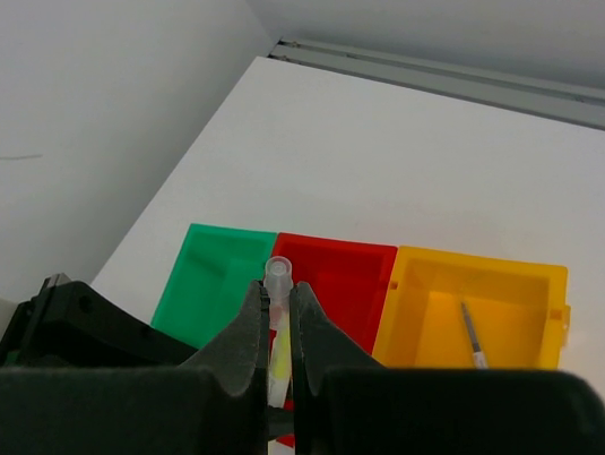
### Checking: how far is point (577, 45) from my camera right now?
438 mm

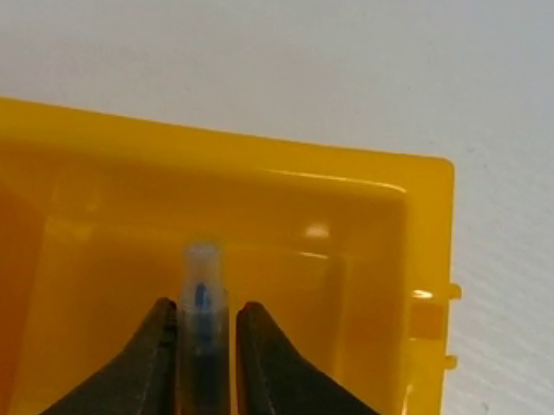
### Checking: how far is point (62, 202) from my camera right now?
186 mm

